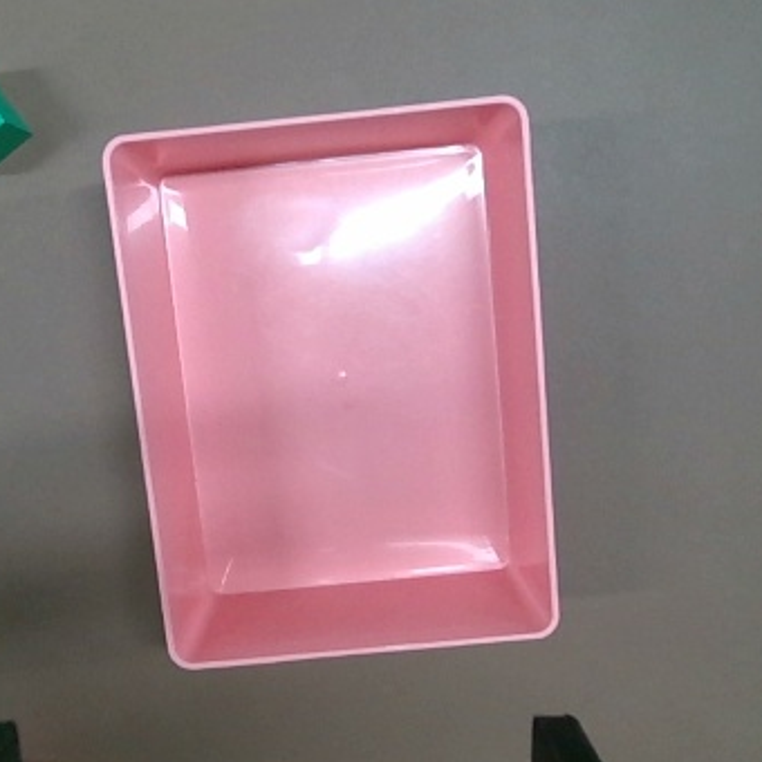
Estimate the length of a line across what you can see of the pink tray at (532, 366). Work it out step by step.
Actual span ≈ 24.5 cm
Edge pixels: (138, 406), (544, 365)
Span in pixels = sqrt((544 - 138)^2 + (406 - 365)^2) = 408 px
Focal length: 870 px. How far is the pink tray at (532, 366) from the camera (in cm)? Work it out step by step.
Distance from the camera = focal length * actual span / span in pixels = 870 * 24.5 / 408 = 52.2 cm
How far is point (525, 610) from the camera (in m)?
0.56
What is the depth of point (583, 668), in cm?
63.9
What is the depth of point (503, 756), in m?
0.65
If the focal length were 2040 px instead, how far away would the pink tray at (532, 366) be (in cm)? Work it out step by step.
Distance from the camera = focal length * actual span / span in pixels = 2040 * 24.5 / 408 = 122.5 cm
